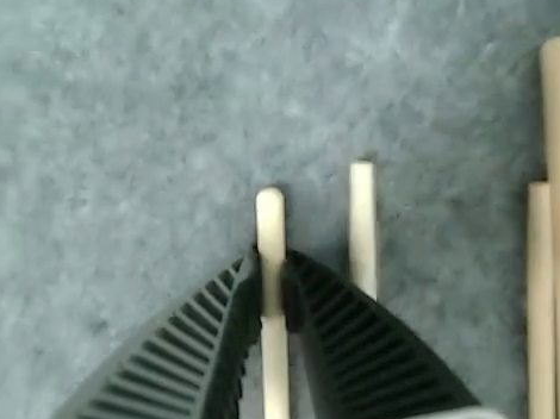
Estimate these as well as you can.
estimated 3D distance, the spot at (x=232, y=279) to the spot at (x=284, y=374) (centimetres)	3
range to the spot at (x=302, y=299) (centimetres)	11
dist the spot at (x=93, y=49) to the spot at (x=325, y=169) (centimetres)	5
